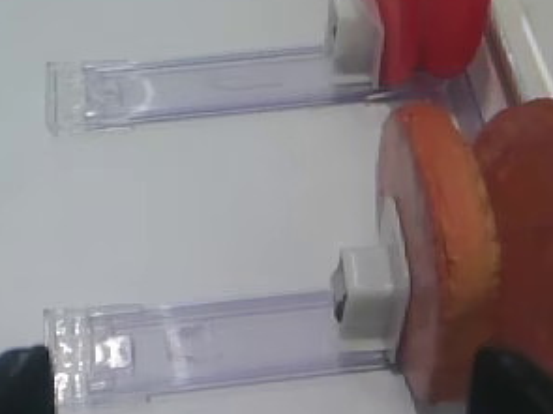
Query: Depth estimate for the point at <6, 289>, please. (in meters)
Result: Around 0.356 m.
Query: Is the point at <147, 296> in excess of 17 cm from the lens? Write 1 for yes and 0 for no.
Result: 1
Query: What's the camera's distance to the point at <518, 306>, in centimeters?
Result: About 30.9 cm from the camera.
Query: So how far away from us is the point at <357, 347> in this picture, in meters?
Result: Its depth is about 0.338 m.
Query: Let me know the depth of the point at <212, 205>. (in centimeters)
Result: 37.9 cm, roughly.
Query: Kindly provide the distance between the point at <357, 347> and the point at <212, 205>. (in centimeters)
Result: About 8.7 cm, straight-line.
